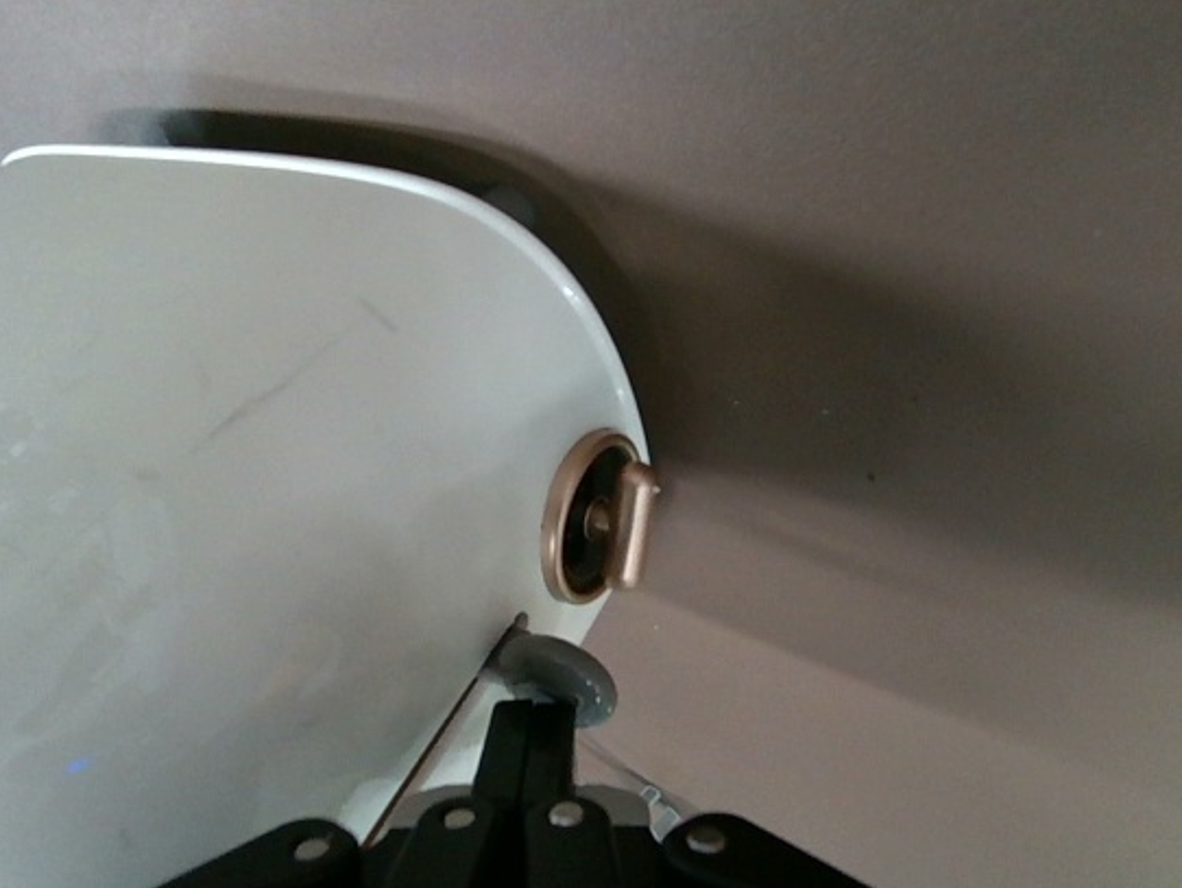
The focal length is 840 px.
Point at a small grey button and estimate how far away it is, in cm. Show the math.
Pixel: (561, 673)
Opposite edges: (502, 646), (614, 706)
Size in pixels = √((614 − 502)² + (706 − 646)²) = 127 px
Physical size ≈ 2.5 cm
Depth = focal length × physical size / size in pixels = 840 × 2.5 / 127 = 16.5 cm
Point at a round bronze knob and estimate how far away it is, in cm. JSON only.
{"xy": [602, 520], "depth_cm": 19.0}
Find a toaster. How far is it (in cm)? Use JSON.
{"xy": [214, 568], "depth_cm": 13.0}
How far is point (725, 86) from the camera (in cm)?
14.9
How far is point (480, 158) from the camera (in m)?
0.20
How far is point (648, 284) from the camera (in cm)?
19.3
